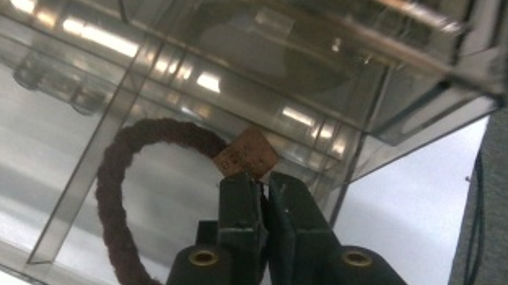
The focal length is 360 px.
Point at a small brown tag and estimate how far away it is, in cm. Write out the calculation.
Location: (249, 155)
Endpoints: (230, 174), (266, 141)
Size in the image = sqrt((266 - 230)^2 + (174 - 141)^2) = 49 px
True size: about 1.4 cm
Depth = focal length * true size / size in the image = 360 * 1.4 / 49 = 10.3 cm
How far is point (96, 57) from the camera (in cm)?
16.5
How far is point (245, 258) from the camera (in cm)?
7.6
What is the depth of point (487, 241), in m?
0.877
